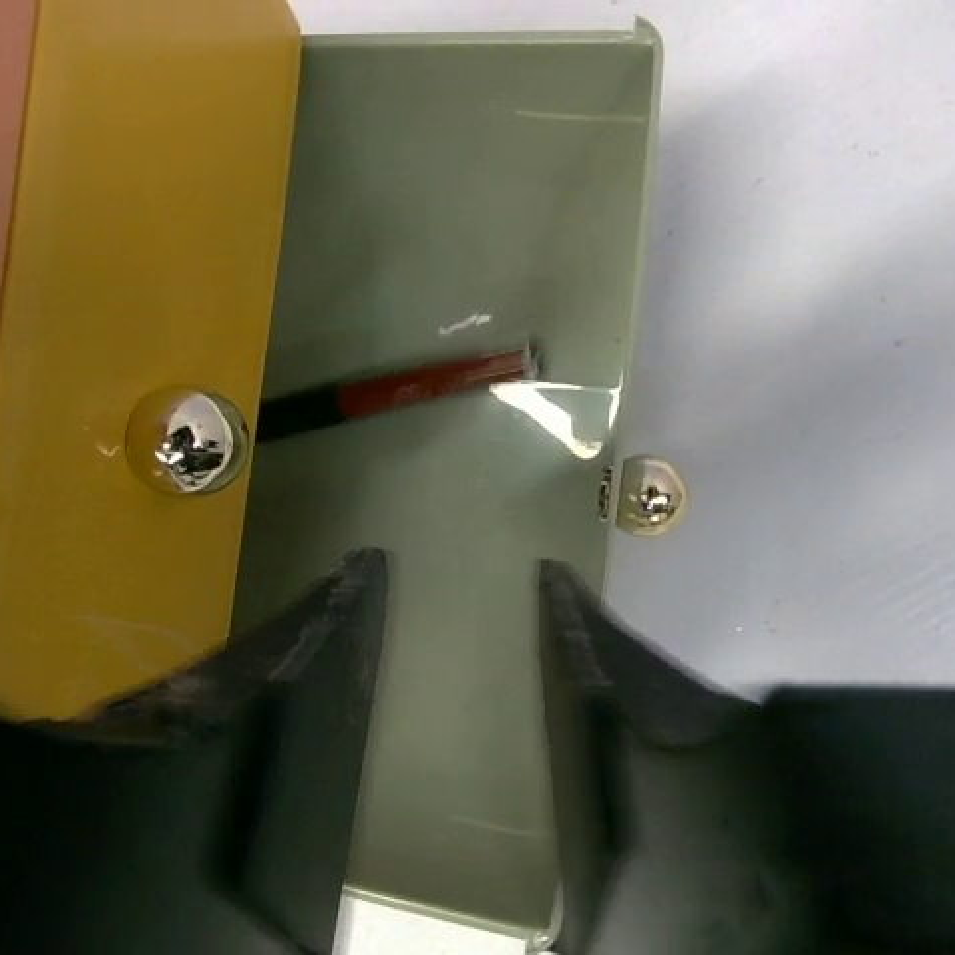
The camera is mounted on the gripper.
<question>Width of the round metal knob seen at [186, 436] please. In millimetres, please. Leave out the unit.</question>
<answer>23</answer>
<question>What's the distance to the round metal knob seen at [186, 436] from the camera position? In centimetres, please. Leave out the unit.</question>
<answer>15.1</answer>
